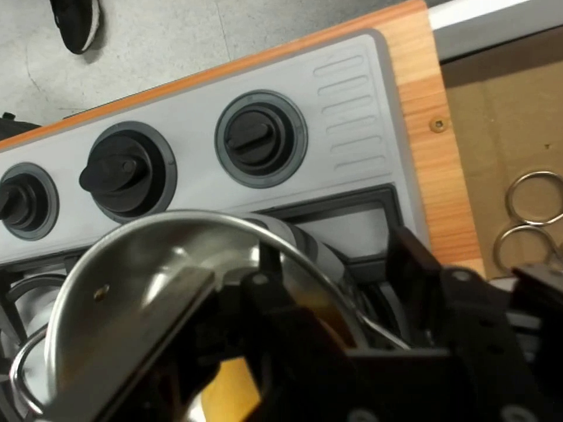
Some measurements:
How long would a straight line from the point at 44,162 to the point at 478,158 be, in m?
Somewhere around 0.275 metres.
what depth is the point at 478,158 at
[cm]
28.5 centimetres from the camera.
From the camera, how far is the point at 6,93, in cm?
96.5 centimetres, roughly.
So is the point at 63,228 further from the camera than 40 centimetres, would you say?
no
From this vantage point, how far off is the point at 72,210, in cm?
25.6 centimetres from the camera.
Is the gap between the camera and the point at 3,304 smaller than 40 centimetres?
yes
